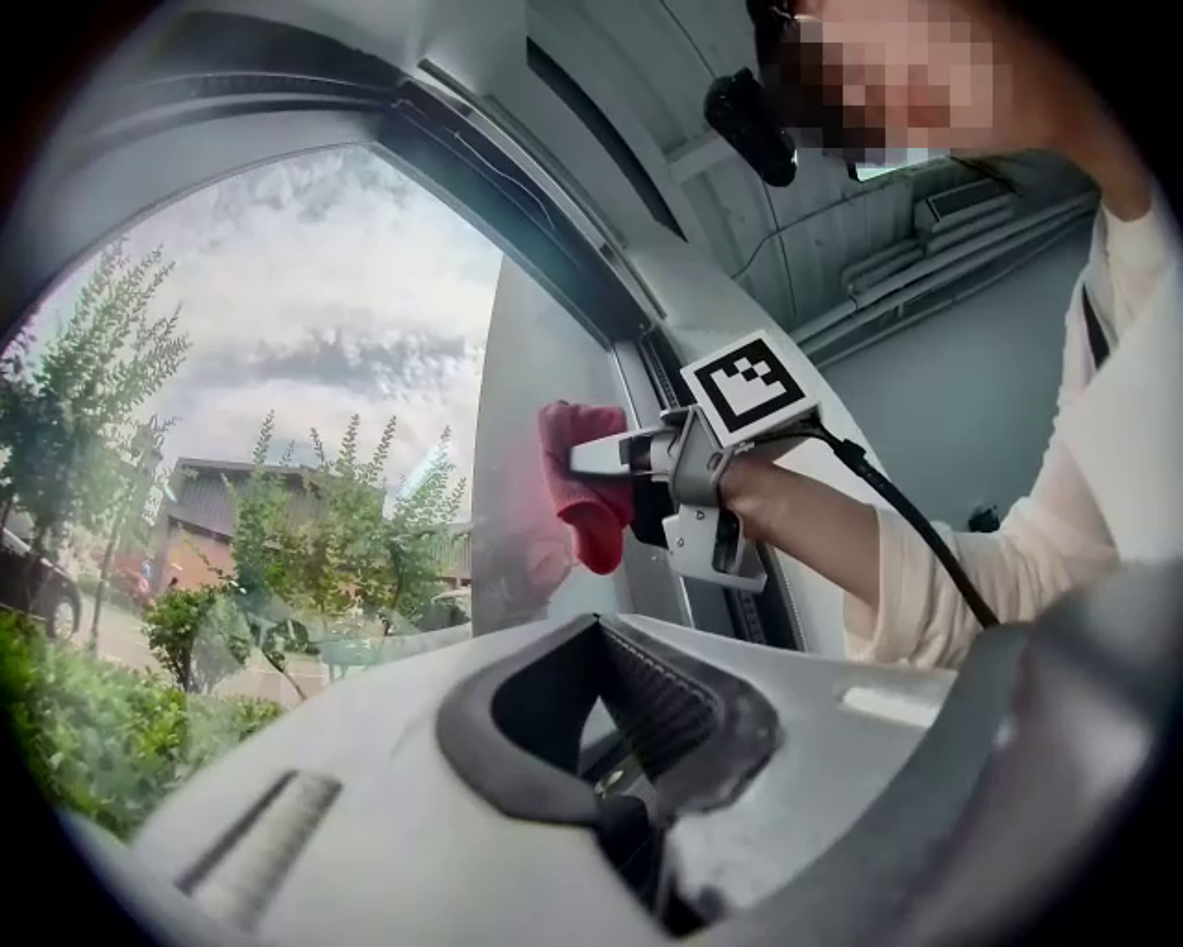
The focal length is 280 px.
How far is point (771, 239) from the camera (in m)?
1.199
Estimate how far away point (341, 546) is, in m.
1.497
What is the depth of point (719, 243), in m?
1.236
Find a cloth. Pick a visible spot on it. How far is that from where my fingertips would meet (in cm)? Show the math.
Where the fingertips would meet: at (614, 602), depth: about 11.0 cm
Cloth: at (597, 507), depth: about 21.3 cm
Ahead = object depth - fingertip depth = 21.3 - 11.0 = 10.3 cm
Right of the fingertips: about -0.6 cm
Down from the fingertips: about -2.8 cm
Straight-line distance = sqrt(ahead^2 + right^2 + down^2) = sqrt(10.3^2 + (-0.6)^2 + (-2.8)^2) = 10.7 cm
